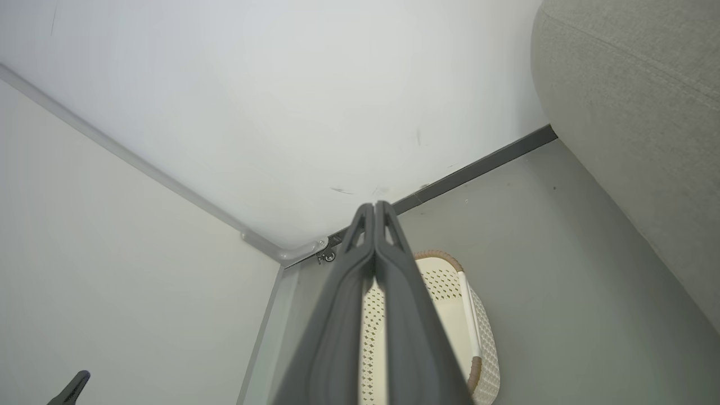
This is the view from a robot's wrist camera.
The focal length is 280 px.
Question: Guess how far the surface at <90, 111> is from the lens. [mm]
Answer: 612 millimeters

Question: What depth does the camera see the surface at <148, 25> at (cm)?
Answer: 47.6 centimeters

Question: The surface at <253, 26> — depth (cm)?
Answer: 47.0 centimeters

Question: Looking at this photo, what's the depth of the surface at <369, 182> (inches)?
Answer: 27.6 inches

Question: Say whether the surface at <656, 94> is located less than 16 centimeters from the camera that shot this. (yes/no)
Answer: No

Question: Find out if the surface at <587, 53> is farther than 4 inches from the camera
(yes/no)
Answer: Yes

